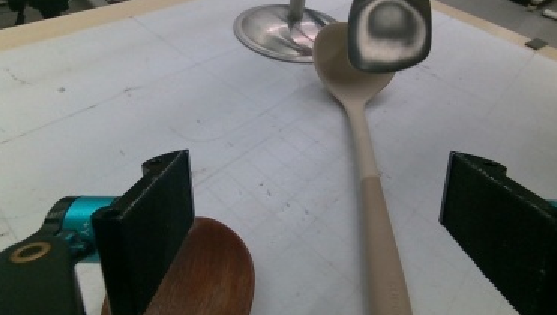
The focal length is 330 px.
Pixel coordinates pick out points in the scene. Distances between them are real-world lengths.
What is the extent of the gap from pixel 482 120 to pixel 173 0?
40.6 centimetres

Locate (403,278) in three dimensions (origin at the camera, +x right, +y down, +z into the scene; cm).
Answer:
(7.3, 7.0, 18.9)

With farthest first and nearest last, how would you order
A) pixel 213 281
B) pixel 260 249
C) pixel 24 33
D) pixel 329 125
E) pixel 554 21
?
pixel 554 21 → pixel 24 33 → pixel 329 125 → pixel 260 249 → pixel 213 281

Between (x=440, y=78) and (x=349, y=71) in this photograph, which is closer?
(x=349, y=71)

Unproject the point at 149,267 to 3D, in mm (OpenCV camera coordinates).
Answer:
(-29, 25, 74)

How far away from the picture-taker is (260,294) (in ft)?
0.62

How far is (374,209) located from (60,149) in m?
0.23

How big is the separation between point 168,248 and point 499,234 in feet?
0.27

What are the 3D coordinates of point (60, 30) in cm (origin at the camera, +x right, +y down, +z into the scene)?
(-23.9, -13.9, 35.8)

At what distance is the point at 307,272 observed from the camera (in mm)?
201

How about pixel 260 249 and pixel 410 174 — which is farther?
pixel 410 174

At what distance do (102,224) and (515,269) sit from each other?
0.292 feet

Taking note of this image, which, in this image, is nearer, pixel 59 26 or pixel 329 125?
pixel 329 125

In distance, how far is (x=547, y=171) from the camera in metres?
0.29

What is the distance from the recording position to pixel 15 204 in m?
0.21

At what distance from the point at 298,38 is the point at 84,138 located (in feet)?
0.83

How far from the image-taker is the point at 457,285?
205mm

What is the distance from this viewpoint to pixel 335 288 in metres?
0.20

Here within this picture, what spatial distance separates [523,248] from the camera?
70mm

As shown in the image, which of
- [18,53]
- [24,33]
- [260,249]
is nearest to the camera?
[260,249]

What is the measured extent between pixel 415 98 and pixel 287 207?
0.660 ft

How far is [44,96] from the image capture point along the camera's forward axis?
0.928 feet

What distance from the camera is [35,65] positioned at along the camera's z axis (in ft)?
1.02
